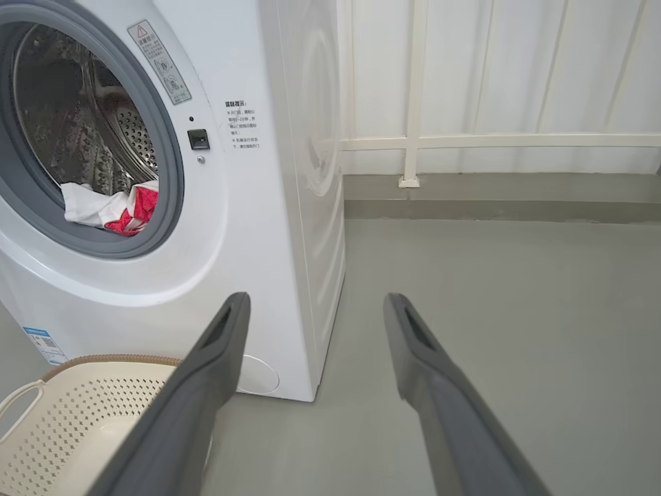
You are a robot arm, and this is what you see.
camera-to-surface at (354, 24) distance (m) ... 1.01
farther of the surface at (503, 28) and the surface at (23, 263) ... surface at (503, 28)
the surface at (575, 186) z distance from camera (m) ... 1.14
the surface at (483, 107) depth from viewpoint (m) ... 1.08
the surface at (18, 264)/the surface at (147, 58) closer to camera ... surface at (147, 58)
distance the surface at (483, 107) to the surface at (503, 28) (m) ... 0.22
